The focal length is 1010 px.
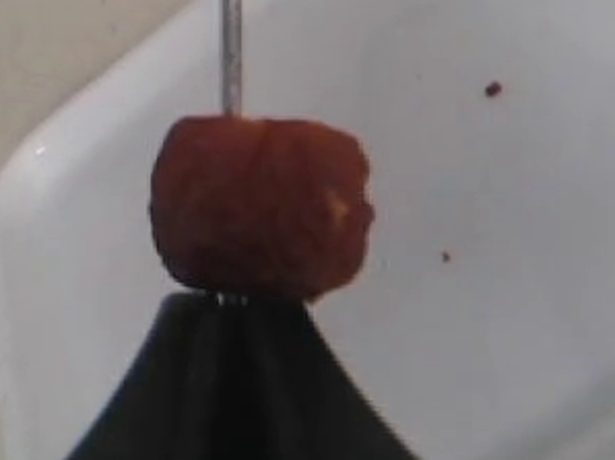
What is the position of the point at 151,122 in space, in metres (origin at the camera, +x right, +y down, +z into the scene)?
(-0.047, -0.032, 0.303)

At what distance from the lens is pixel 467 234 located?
224mm

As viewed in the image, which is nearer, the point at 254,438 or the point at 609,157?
the point at 254,438

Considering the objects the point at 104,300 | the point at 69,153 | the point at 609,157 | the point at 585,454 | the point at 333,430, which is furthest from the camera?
the point at 69,153

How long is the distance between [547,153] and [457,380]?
52 mm

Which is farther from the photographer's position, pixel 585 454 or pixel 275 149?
pixel 585 454

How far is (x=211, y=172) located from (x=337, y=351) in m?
0.127

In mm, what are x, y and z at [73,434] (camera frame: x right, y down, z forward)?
(-58, 50, 260)

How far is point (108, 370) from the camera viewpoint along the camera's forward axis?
0.263m

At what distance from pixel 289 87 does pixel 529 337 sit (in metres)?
0.103

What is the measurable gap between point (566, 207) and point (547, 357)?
0.104 feet

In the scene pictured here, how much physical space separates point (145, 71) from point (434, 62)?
0.100 meters

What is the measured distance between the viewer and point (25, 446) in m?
0.267

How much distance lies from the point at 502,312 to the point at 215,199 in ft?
0.386

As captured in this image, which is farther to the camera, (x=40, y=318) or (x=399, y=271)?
(x=40, y=318)

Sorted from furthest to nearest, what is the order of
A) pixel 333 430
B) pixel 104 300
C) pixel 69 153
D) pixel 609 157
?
pixel 69 153, pixel 104 300, pixel 609 157, pixel 333 430

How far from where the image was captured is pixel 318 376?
0.098m

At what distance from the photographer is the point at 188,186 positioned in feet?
0.350

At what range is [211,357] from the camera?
101mm

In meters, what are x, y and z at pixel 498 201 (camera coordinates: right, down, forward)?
(0.041, -0.007, 0.223)

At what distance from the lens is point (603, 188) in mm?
211

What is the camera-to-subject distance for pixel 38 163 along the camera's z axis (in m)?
0.316

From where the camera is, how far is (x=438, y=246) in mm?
226
